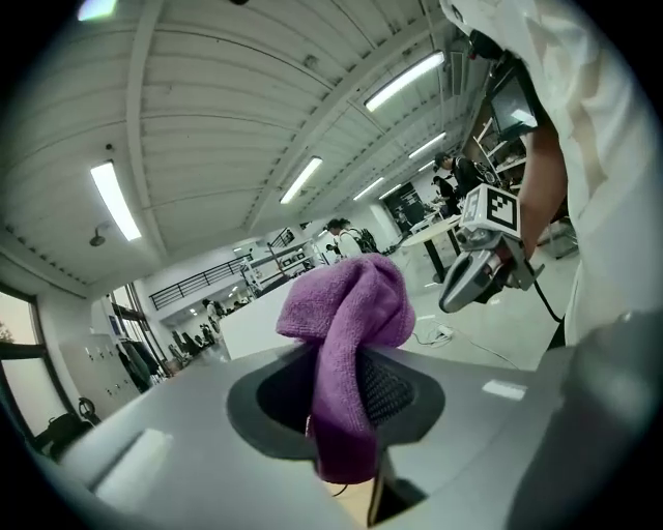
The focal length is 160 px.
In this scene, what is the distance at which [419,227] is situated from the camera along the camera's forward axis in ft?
11.85

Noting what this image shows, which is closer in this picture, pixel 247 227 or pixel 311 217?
pixel 247 227

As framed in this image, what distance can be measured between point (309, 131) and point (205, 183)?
159.5 cm

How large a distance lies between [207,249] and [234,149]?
2.31m

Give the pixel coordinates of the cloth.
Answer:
(350, 341)

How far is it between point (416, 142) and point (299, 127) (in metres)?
3.77

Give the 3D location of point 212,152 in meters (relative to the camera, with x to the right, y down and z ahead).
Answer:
(-1.383, -1.326, 1.333)

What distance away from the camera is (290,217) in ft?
14.53

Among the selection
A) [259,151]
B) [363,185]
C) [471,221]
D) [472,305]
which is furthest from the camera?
[363,185]

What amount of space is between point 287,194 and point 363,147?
6.540ft

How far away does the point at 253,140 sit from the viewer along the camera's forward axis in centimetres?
152.1

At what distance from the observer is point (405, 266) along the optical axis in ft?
11.69

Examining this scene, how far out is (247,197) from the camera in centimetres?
260.3

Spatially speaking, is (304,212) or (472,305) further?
(304,212)

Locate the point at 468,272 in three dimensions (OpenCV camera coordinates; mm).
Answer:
(205, 11, 188)

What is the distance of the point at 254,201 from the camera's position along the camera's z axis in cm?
287.1

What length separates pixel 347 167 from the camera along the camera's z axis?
345.4 cm

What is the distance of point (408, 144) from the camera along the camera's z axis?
3.42m
